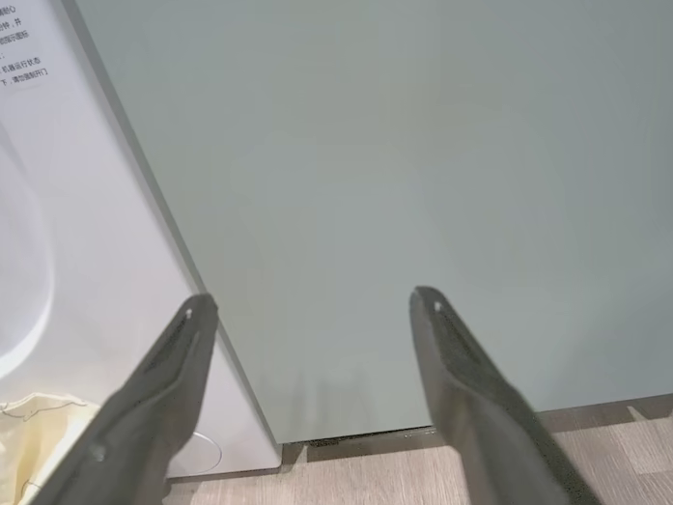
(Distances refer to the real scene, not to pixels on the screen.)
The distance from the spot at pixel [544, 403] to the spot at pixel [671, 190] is 0.25 metres.
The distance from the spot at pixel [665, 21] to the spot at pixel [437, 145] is 0.14 metres.
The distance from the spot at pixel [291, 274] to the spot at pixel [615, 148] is 0.23 metres.
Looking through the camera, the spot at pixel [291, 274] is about 0.36 metres away.
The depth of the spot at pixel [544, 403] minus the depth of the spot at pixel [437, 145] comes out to 0.19 metres.
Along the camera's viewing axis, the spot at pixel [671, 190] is 0.33 metres out.
